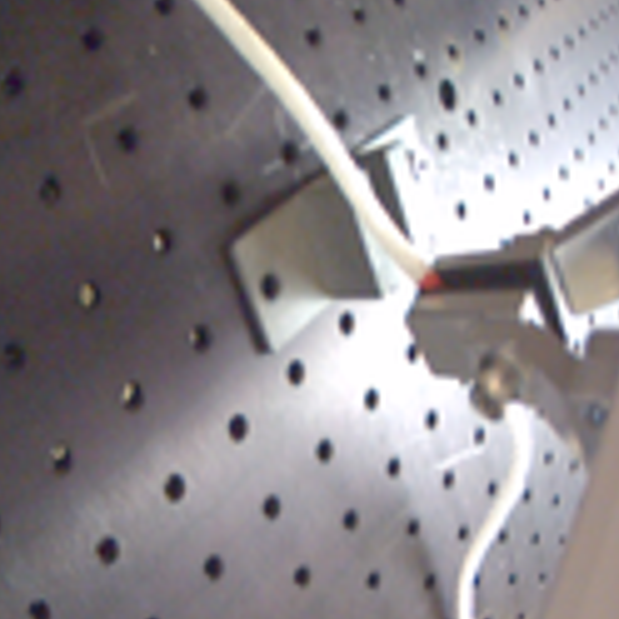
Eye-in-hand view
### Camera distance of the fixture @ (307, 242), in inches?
6.7

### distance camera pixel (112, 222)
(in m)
0.140

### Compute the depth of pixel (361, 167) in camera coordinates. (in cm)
16.9

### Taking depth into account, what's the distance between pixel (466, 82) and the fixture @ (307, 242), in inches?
4.3

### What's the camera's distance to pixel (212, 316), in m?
0.158

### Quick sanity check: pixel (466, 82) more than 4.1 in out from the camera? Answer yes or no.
Yes.

